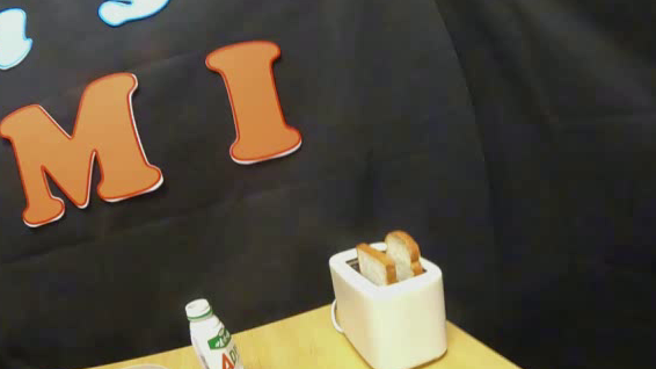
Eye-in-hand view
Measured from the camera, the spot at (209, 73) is 74.2cm away.
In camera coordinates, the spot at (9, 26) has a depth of 59.5cm.
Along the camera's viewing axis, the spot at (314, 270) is 82.4cm out.
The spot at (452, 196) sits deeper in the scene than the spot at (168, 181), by 16.3cm.
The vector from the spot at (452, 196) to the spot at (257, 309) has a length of 56.4cm.
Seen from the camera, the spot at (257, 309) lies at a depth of 79.4cm.
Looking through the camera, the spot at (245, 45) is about 75.9cm away.
